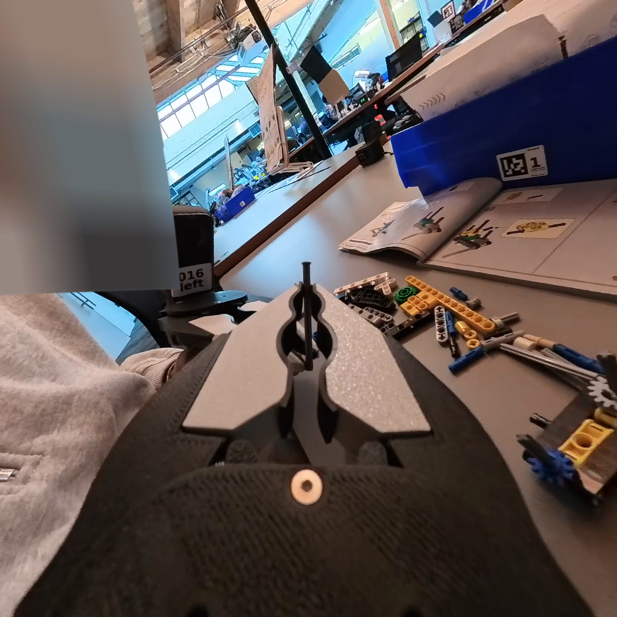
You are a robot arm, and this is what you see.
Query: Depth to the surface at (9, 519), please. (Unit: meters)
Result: From where the picture was taken, the surface at (9, 519) is about 0.121 m away.
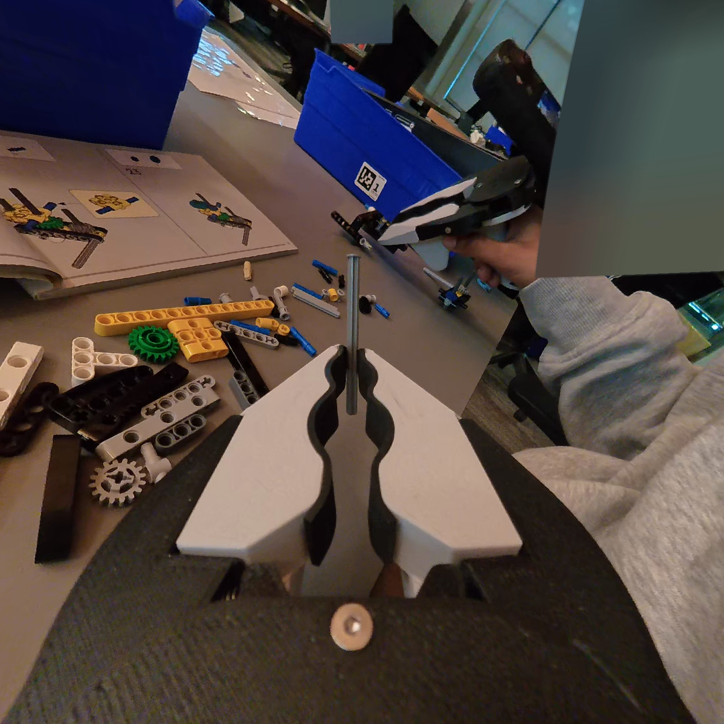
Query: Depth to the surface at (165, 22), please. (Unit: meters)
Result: From where the picture was taken, the surface at (165, 22) is about 0.237 m away.
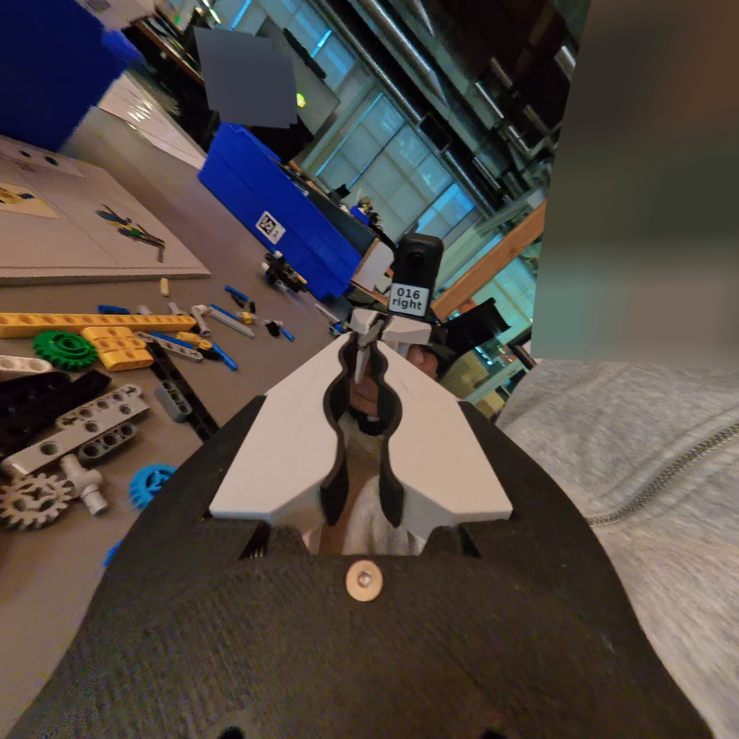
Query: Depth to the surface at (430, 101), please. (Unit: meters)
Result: From where the picture was taken, the surface at (430, 101) is about 4.550 m away.
